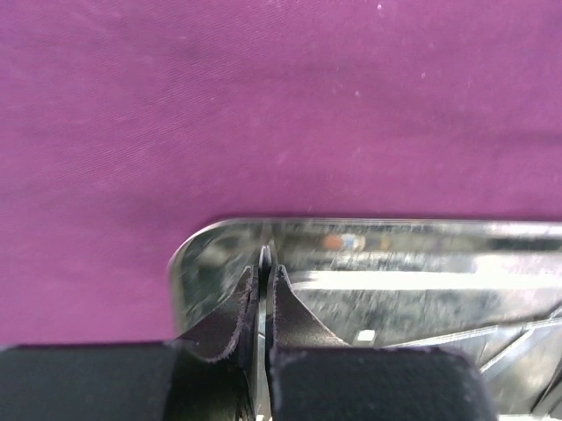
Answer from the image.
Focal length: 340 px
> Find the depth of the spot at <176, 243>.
6.0 inches
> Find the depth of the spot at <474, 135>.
5.3 inches
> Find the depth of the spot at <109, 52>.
4.7 inches
